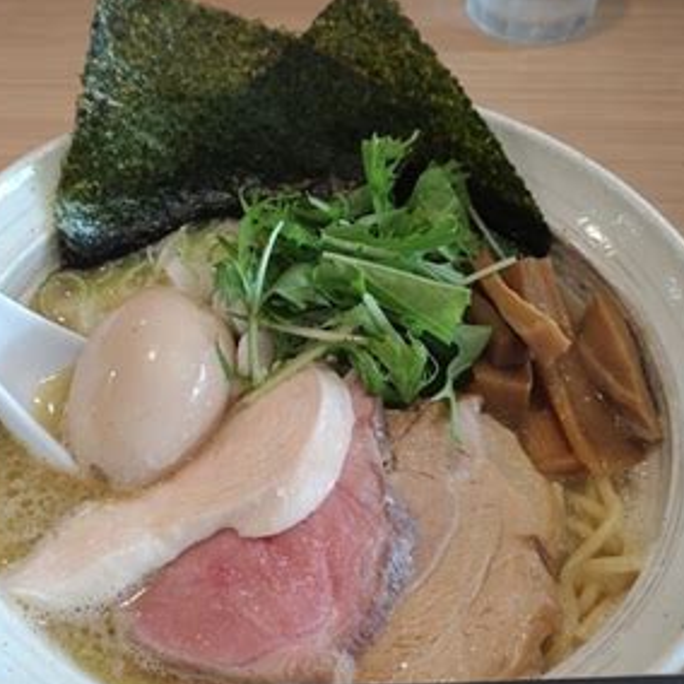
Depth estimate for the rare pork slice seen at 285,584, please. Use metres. 0.411 m.
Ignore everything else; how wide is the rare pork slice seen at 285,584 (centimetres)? 5.7 cm.
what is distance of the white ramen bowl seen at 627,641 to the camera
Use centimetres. 38.5 cm.
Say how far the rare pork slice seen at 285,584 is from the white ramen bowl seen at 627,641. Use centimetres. 7.9 cm.
